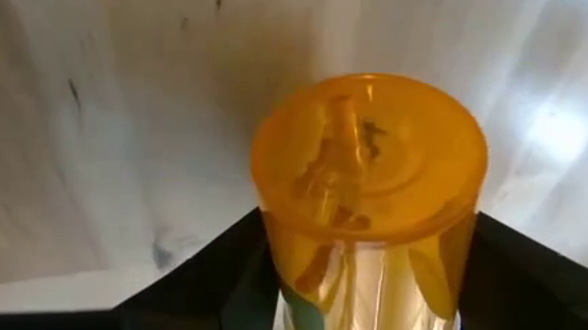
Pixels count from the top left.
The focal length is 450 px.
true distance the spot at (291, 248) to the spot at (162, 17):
5 centimeters
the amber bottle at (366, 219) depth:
7 centimeters
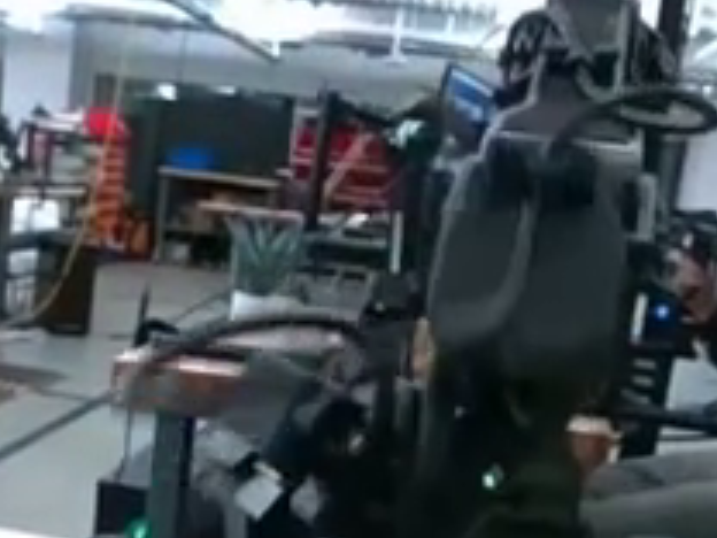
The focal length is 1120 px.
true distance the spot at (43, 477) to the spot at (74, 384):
119 centimeters
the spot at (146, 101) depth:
523 centimeters
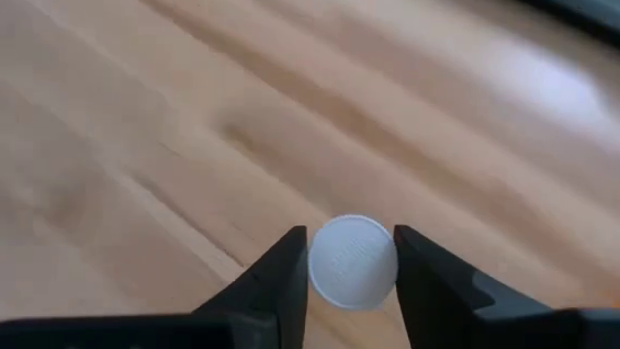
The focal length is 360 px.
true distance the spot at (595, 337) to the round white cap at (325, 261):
7 centimeters
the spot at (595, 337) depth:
3 centimeters
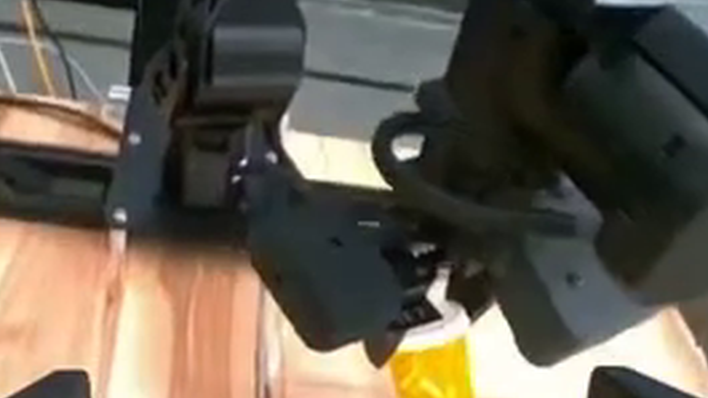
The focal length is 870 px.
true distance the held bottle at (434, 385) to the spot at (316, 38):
277 centimeters
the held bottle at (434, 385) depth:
41 centimeters
